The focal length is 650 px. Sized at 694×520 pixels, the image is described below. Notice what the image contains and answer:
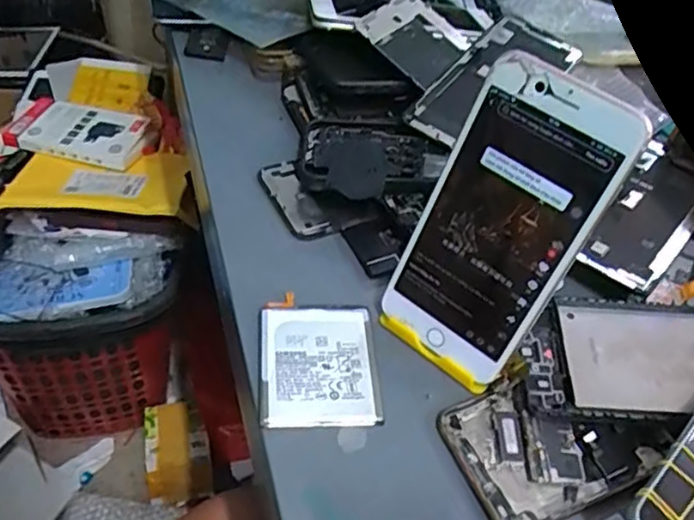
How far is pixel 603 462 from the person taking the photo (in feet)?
1.06

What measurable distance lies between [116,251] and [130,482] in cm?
42.2

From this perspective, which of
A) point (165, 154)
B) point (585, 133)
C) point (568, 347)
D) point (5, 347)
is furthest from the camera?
point (165, 154)

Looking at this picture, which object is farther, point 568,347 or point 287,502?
point 568,347

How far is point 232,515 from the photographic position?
53.6 centimetres

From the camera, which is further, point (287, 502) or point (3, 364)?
point (3, 364)

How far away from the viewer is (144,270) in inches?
32.37

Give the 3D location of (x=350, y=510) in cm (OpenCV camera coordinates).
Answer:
(0.2, 11.6, 30.0)

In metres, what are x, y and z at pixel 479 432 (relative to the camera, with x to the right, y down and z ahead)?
(0.068, 0.088, 0.331)

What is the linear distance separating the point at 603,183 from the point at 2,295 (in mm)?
732

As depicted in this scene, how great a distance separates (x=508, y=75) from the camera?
0.959ft

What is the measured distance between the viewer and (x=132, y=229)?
819 millimetres

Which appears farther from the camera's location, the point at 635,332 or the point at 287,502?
the point at 635,332

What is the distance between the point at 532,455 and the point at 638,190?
208mm

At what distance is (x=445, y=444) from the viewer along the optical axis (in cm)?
32.5

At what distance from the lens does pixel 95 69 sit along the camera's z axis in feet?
3.42

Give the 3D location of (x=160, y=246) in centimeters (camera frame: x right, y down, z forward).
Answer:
(-23.6, -1.7, 82.1)

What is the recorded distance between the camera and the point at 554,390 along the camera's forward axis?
0.34 meters

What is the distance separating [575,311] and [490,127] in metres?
0.13

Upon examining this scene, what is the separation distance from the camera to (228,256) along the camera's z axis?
0.39 metres

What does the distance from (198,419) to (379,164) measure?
0.72 m

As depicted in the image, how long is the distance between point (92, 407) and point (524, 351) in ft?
2.58

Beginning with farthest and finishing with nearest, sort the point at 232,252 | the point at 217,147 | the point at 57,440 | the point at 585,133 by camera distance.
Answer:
the point at 57,440 → the point at 217,147 → the point at 232,252 → the point at 585,133
